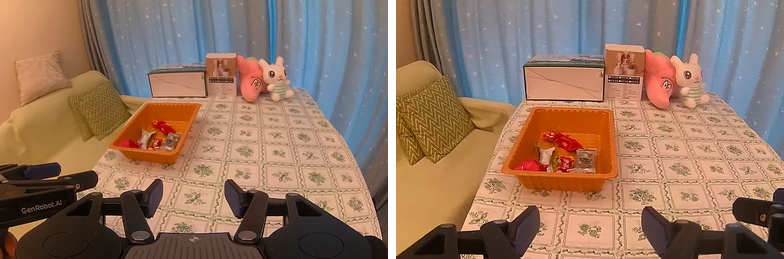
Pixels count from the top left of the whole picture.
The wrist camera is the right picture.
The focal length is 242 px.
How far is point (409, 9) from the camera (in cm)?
104.9
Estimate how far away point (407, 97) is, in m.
0.968
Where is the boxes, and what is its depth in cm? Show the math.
Pixel: (564, 82)
Edges: (523, 77), (604, 78)
Size in the image = √((604 - 523)² + (78 - 77)²) = 81 px
True size ≈ 27.2 cm
Distance from the camera = focal length · true size / size in the image = 242 · 27.2 / 81 = 81.3 cm
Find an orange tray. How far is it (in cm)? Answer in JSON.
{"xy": [561, 185], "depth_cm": 46.0}
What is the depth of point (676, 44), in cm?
89.6
